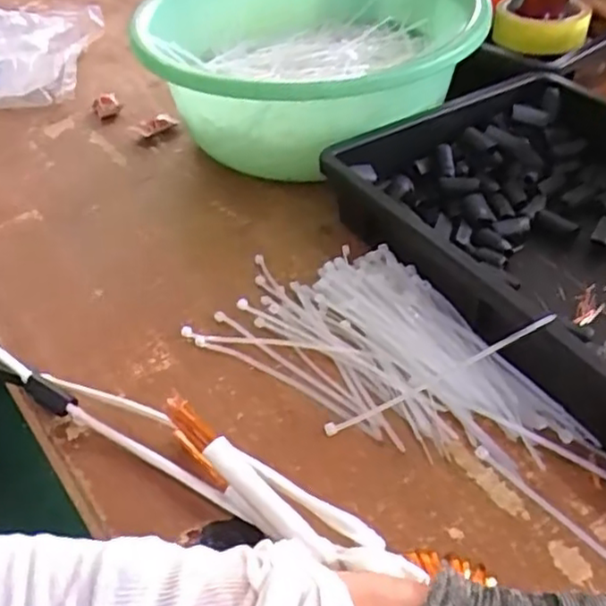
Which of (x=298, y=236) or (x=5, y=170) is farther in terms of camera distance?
(x=5, y=170)

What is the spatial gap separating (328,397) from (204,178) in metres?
0.285

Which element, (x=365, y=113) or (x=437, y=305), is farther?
(x=365, y=113)

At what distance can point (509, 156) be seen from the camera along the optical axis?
23.24 inches

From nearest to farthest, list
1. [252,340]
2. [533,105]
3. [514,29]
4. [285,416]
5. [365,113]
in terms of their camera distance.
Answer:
[285,416]
[252,340]
[365,113]
[533,105]
[514,29]

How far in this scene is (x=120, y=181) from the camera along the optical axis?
64.2cm

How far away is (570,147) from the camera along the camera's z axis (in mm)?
598

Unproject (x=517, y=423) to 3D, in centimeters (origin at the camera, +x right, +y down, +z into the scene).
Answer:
(12.4, 6.9, 39.9)

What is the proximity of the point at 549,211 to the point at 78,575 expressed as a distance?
1.451ft

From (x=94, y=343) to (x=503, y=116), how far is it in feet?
1.294

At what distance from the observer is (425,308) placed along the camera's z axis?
465 mm

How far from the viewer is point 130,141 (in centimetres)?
67.7

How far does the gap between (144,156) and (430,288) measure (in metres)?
0.336

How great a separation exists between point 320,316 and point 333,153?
147mm

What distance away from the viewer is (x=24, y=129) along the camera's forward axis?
696mm

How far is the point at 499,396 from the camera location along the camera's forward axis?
1.369ft

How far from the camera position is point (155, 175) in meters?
0.649

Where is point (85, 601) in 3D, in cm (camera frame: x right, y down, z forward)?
(-7.8, 10.7, 24.3)

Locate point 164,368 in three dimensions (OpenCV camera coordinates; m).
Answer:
(-0.093, 0.044, 0.452)

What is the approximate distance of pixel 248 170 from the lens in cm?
63.2

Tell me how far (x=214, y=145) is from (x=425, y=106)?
0.610ft

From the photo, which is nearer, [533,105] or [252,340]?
[252,340]

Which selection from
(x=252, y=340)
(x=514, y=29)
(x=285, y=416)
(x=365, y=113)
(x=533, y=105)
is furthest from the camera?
(x=514, y=29)
